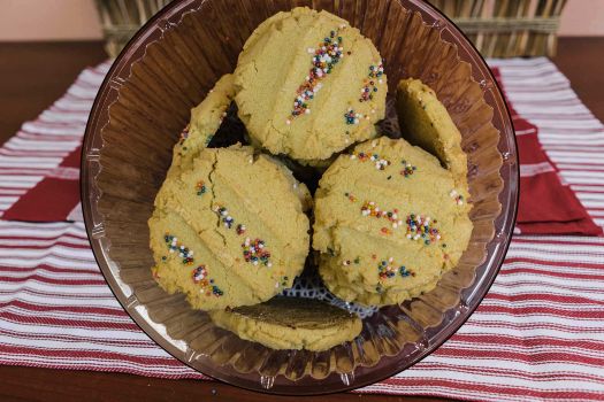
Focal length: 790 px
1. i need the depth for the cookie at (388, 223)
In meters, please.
0.346 m from the camera.
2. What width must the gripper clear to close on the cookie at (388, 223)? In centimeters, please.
Probably around 7.3 cm.
